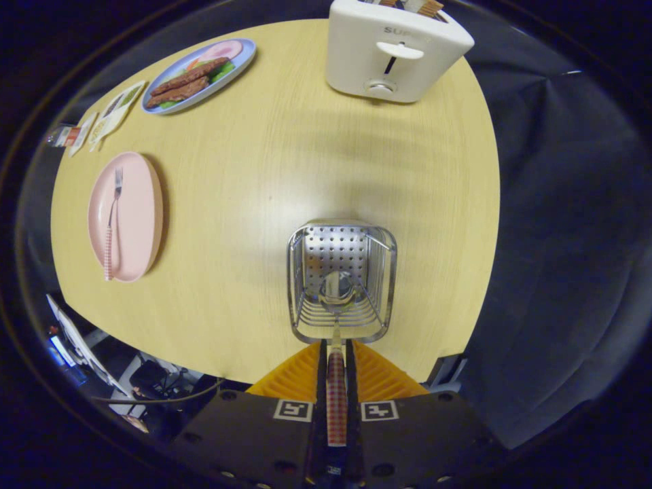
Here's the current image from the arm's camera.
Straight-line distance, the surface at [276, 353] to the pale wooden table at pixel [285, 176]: 28 cm.
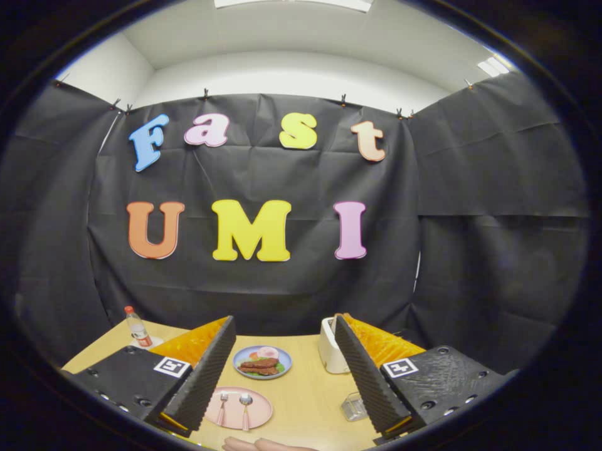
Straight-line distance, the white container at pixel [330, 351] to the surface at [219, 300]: 57 cm.
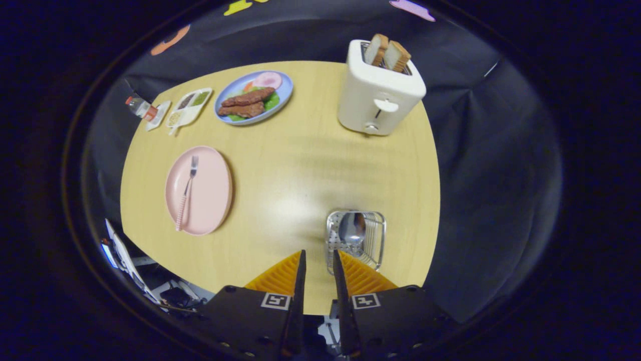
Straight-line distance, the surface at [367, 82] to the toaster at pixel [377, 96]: 3 cm.
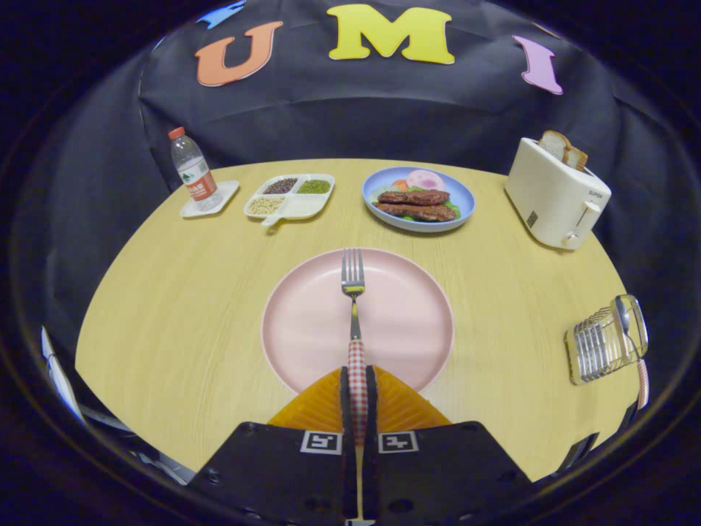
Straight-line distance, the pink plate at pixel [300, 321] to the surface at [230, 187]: 43 cm.
